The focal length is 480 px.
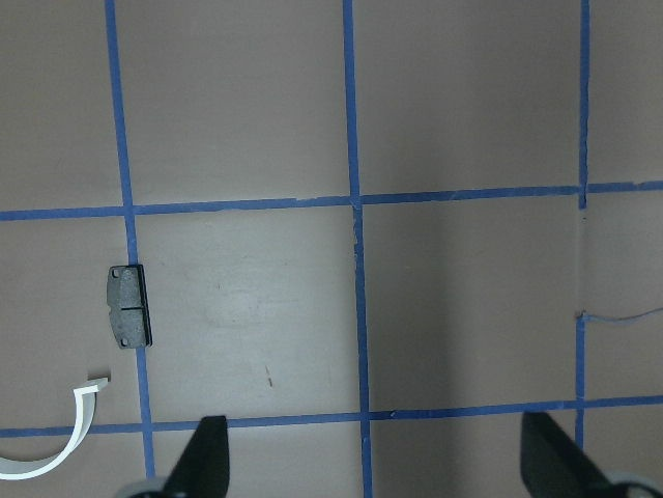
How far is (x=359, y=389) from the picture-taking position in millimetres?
530

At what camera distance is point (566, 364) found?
0.532 m

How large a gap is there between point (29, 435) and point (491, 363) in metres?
0.516

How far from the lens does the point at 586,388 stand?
53.6 centimetres

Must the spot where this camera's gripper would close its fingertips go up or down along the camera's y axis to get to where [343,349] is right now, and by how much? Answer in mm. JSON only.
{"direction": "down", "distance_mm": 50}

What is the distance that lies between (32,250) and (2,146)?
11.1 centimetres

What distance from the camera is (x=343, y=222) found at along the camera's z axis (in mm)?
511

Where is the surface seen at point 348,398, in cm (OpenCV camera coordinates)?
(1.6, 16.3, 53.1)

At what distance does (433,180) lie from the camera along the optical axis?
50.8 cm

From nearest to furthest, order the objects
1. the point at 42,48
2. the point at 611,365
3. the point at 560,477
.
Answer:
the point at 560,477, the point at 42,48, the point at 611,365

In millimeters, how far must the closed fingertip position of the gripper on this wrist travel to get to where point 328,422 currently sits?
397

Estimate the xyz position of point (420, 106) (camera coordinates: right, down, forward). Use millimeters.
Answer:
(89, -150, 500)

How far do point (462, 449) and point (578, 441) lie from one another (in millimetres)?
132

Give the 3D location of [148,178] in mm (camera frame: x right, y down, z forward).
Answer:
(-194, -75, 502)

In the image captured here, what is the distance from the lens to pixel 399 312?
52.2cm

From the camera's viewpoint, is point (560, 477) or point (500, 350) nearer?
point (560, 477)

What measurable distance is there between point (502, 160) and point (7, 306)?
55.0 centimetres

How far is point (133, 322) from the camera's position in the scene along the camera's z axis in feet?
1.672

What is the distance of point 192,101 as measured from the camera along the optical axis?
0.495 metres

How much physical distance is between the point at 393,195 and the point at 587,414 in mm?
330

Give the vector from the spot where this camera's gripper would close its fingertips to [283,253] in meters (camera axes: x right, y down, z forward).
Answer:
(-0.067, -0.055, 0.353)

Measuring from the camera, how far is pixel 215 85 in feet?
1.618

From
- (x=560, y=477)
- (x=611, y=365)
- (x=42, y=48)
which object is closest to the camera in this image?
(x=560, y=477)

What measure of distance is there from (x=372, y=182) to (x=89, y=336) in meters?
0.346

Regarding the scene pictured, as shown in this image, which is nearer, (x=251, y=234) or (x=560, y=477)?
(x=560, y=477)

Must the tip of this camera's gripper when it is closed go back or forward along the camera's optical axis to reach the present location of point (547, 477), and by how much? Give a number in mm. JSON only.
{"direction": "back", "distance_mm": 33}
